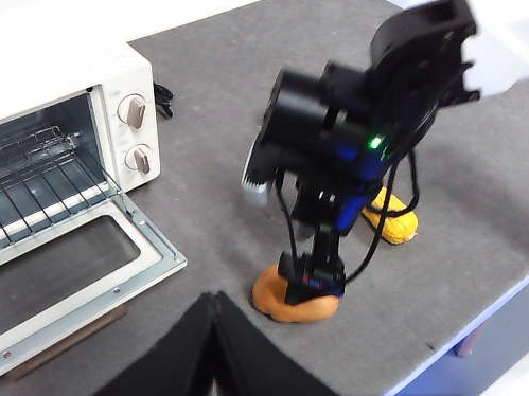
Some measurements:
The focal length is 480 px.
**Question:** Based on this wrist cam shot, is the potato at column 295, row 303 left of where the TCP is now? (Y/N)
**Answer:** N

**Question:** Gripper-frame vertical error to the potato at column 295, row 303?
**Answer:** 0.204 meters down

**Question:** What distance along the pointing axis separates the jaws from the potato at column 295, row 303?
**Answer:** 0.344 meters

